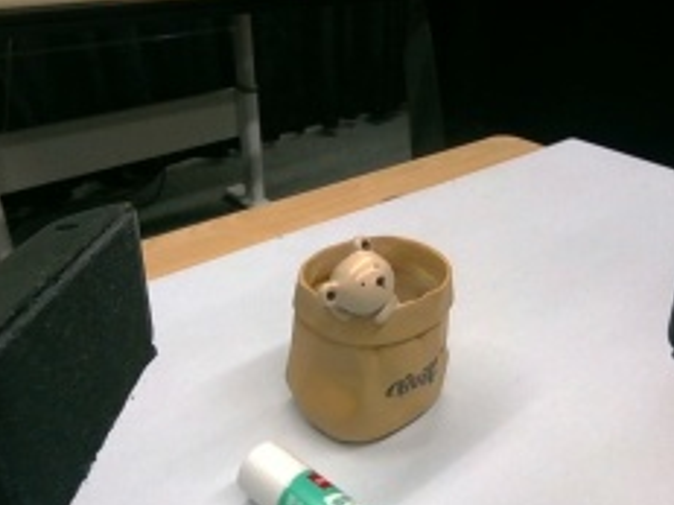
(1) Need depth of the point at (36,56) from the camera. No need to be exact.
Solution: It's about 75in away.
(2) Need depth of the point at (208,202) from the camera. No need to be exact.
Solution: It's about 83in away.
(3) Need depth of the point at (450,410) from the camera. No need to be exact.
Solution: It's about 13in away.
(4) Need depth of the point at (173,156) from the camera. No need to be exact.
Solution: It's about 91in away.
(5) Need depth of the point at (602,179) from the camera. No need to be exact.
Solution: It's about 24in away.
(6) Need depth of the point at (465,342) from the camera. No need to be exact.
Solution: It's about 15in away.
